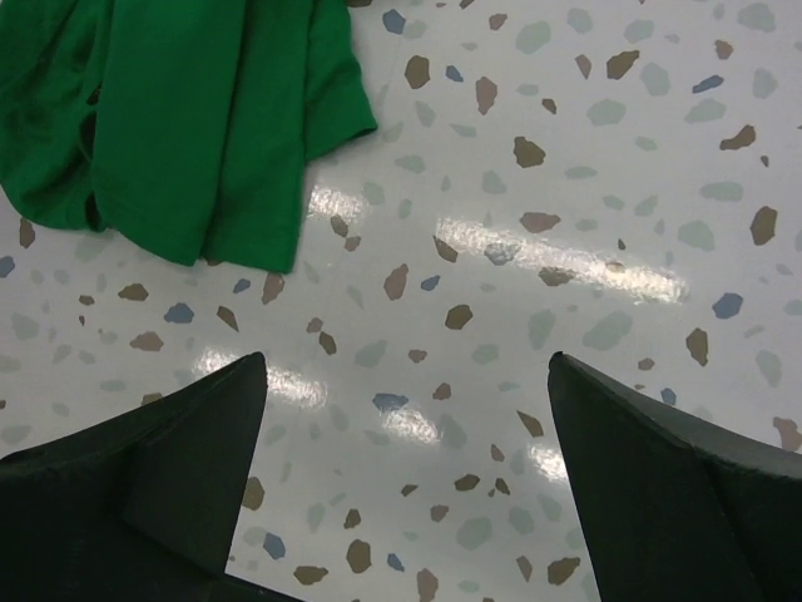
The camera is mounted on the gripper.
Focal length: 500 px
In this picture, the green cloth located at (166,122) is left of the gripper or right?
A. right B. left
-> B.
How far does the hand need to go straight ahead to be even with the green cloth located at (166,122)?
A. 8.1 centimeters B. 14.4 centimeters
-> B.
